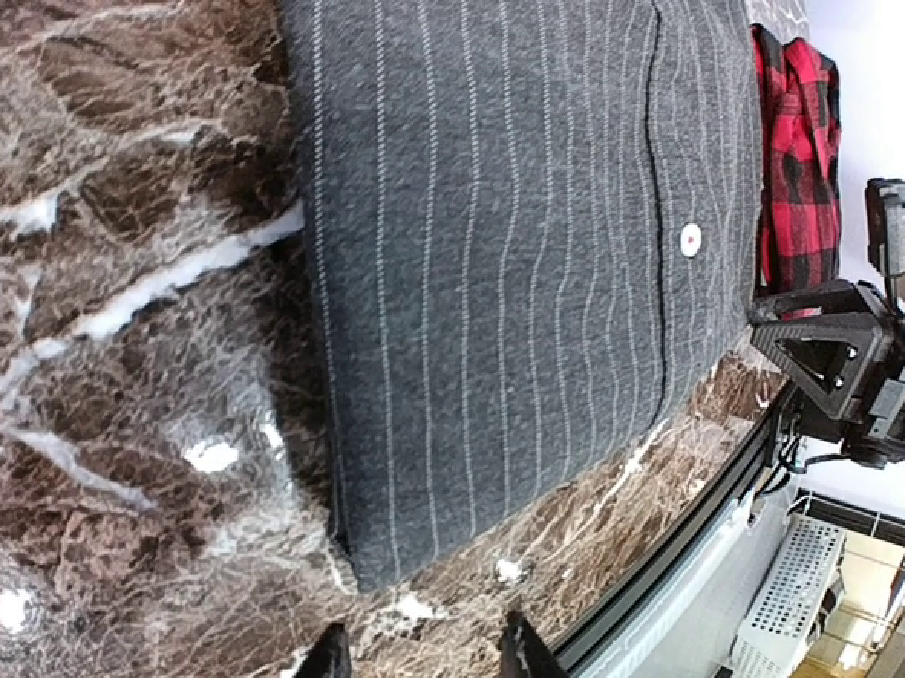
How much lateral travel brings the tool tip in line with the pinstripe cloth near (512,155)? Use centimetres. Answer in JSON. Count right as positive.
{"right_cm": 2.0}
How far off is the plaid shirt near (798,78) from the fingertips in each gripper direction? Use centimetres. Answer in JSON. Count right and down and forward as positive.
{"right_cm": 28.5, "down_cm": -17.0, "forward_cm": 28.4}
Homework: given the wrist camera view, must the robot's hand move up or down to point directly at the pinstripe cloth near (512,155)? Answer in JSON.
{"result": "up"}
